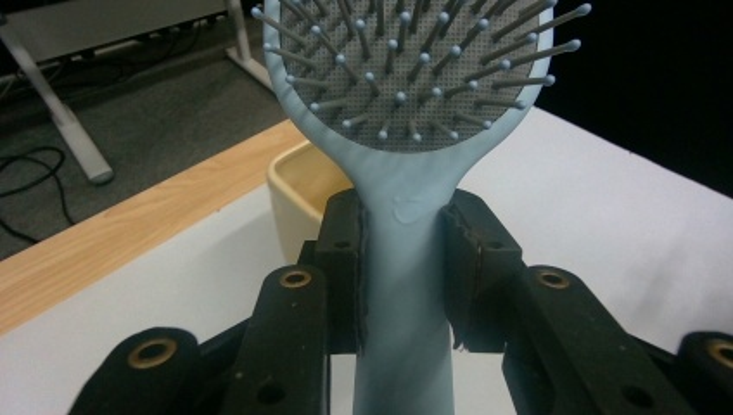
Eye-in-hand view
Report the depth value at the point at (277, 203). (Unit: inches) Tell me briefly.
The camera is 9.9 inches from the point at (277, 203).

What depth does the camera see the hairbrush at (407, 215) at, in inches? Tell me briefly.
About 3.3 inches from the camera.

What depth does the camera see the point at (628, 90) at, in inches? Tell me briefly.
Maybe 23.1 inches.

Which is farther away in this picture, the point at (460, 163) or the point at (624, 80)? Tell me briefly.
The point at (624, 80), by depth.

